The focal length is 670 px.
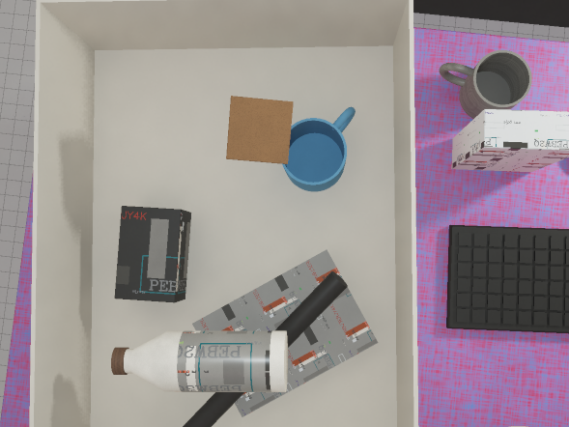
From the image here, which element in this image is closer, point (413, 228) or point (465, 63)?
point (413, 228)

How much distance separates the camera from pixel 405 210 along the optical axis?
736 millimetres

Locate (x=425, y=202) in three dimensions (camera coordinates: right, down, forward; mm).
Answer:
(181, -14, 850)

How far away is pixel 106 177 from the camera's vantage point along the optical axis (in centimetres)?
87.5

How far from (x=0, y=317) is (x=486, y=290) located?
1.138 metres

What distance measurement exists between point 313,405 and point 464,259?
0.264m

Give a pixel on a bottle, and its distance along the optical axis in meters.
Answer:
(209, 361), 0.695 meters

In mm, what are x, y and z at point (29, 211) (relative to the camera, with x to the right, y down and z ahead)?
(-334, -3, 882)

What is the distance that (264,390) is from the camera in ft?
2.315

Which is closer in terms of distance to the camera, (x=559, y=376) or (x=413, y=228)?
(x=413, y=228)

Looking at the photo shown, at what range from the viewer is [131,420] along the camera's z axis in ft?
2.799

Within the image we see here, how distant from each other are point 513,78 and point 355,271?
0.311m

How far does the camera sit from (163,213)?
0.805 m

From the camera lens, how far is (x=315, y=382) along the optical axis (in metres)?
0.842

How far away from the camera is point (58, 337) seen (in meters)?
0.758

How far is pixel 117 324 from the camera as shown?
0.862m

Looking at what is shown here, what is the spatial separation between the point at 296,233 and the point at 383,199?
0.120 m

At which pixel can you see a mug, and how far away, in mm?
(318, 152), 855 mm
